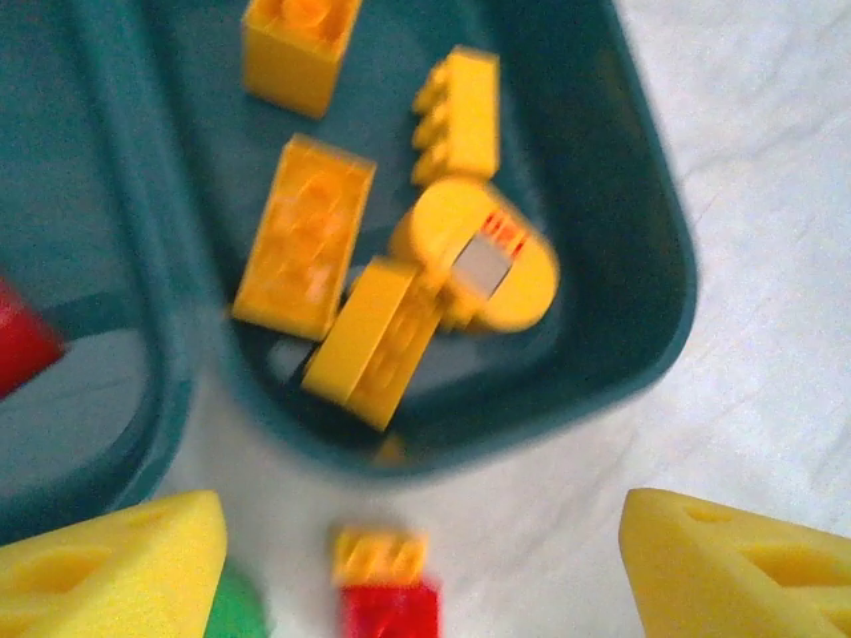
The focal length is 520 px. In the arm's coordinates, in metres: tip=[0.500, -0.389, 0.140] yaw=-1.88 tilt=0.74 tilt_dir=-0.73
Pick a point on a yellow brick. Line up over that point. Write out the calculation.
Yellow brick: pixel (294, 39)
Where the gripper would land: (361, 492)
Gap right in the image: about -0.021 m
Gap up in the image: about 0.140 m
Image right, in the arm's axes = (cos(yaw), sin(yaw)) = (cos(-1.88), sin(-1.88)) = (-0.304, -0.953)
Image up, in the arm's axes = (-sin(yaw), cos(yaw)) = (0.953, -0.304)
Move = gap right * image right + gap up * image up = -0.021 * (-0.304, -0.953) + 0.140 * (0.953, -0.304) = (0.140, -0.023) m
New position = tip + move = (0.500, -0.389) + (0.140, -0.023) = (0.640, -0.412) m
Length of the move = sqrt(0.140^2 + (-0.023)^2) = 0.142 m
Already lined up (within 0.02 m)? 0.142 >= 0.02, so no
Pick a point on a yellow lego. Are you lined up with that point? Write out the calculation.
Yellow lego: pixel (290, 289)
Where the gripper would land: (361, 492)
Gap right in the image: about -0.016 m
Gap up in the image: about 0.062 m
Image right, in the arm's axes = (cos(yaw), sin(yaw)) = (cos(-1.88), sin(-1.88)) = (-0.304, -0.953)
Image up, in the arm's axes = (-sin(yaw), cos(yaw)) = (0.953, -0.304)
Move = gap right * image right + gap up * image up = -0.016 * (-0.304, -0.953) + 0.062 * (0.953, -0.304) = (0.064, -0.004) m
New position = tip + move = (0.500, -0.389) + (0.064, -0.004) = (0.564, -0.393) m
Length of the move = sqrt(0.064^2 + (-0.004)^2) = 0.064 m
Lined up (within 0.02 m)? 0.064 >= 0.02, so no
